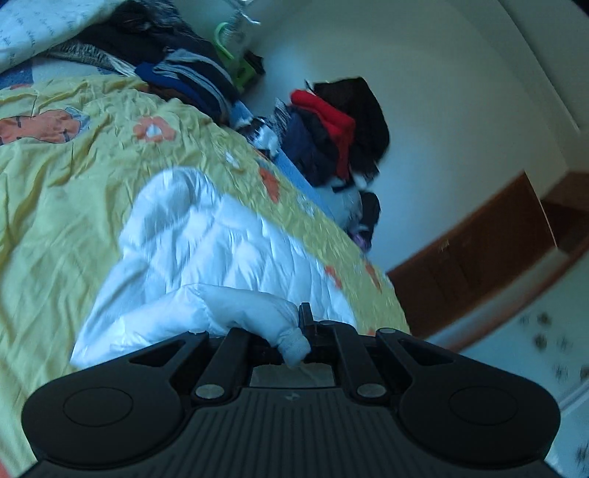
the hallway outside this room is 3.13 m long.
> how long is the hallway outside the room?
the hallway is 3.13 m long.
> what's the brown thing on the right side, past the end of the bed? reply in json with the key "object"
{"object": "door"}
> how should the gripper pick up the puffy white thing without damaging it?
pinch a thick fold of the fabric gently and lift slowly so it doesn't snag or tear.
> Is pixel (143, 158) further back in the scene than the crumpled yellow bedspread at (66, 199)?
Yep
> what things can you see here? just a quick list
yellow floral bedspread, white quilted garment, piles of clothes, brown door, black gripper
